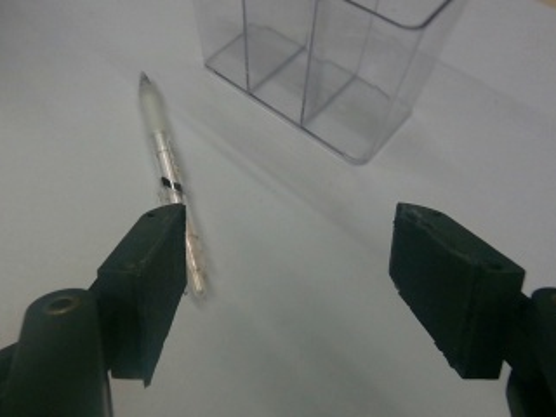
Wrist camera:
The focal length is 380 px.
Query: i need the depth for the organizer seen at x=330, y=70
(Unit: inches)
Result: About 6.9 in.
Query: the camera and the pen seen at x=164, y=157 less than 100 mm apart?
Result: No.
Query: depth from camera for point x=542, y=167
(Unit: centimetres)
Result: About 21.8 cm.
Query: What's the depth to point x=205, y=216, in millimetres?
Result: About 195 mm.
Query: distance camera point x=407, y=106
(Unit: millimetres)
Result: About 206 mm.
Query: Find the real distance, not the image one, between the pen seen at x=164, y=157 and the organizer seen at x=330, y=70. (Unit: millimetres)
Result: About 96 mm.
